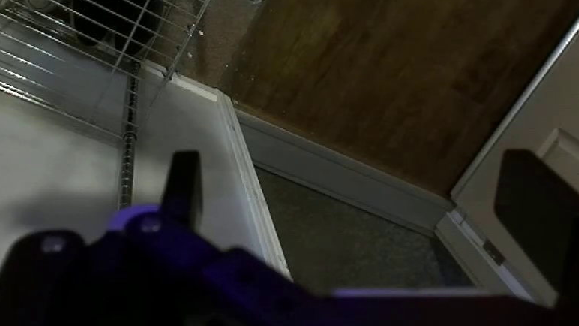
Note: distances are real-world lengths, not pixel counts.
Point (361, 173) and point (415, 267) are 0.60 m apart.
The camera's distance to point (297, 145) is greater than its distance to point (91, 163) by 0.90 m.
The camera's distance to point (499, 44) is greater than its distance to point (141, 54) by 0.40 m.
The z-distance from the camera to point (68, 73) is 1.21 m.
